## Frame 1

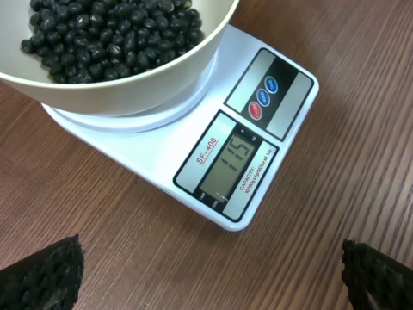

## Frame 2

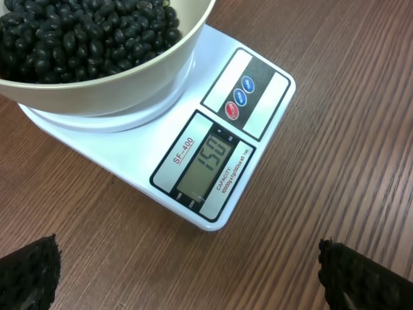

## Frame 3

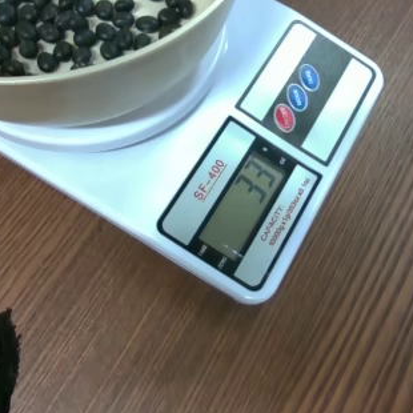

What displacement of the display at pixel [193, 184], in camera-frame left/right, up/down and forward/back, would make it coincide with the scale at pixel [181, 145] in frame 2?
0.010 metres left, 0.028 metres up and 0.005 metres forward
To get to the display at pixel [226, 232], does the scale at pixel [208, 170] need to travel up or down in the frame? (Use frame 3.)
Down
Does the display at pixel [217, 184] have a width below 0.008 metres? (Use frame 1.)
No
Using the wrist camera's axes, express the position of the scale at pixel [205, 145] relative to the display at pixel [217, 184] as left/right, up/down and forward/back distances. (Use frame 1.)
0.008 metres left, 0.029 metres up and 0.006 metres forward
